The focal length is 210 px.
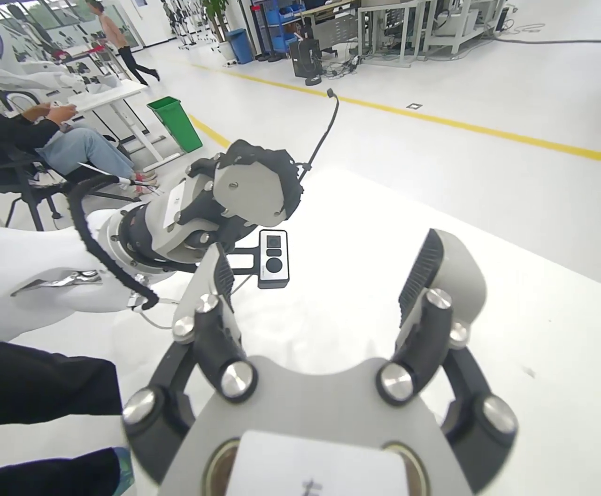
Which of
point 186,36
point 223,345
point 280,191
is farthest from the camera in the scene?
point 186,36

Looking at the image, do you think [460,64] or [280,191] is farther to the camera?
[460,64]

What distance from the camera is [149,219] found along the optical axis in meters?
0.171

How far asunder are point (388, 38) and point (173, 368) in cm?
452.0

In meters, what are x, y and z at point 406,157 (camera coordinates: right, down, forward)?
(0.702, -0.595, 1.667)

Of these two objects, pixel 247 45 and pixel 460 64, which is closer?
pixel 460 64

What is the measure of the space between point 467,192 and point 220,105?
3314mm

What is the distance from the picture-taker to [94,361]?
2.144ft

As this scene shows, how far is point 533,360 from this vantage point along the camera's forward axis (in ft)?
0.845

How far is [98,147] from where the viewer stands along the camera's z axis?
1491 millimetres

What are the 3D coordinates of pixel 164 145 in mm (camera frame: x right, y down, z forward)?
(-1788, -999, 2427)

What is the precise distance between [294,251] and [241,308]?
0.457 ft

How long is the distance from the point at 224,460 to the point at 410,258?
0.378 meters

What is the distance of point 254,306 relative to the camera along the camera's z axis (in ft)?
1.178

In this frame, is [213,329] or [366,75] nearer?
[213,329]

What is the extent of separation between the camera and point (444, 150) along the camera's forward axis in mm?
1646

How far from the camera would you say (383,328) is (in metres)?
0.307

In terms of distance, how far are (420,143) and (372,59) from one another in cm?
243.7

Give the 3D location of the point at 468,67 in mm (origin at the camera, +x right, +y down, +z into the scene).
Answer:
(1826, -1999, 2546)

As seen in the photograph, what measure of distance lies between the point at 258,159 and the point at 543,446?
386 millimetres

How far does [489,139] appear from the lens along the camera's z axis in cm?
163.9

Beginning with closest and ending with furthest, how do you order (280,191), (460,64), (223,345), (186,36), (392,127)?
(223,345)
(280,191)
(392,127)
(460,64)
(186,36)

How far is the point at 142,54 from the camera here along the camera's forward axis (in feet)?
15.647
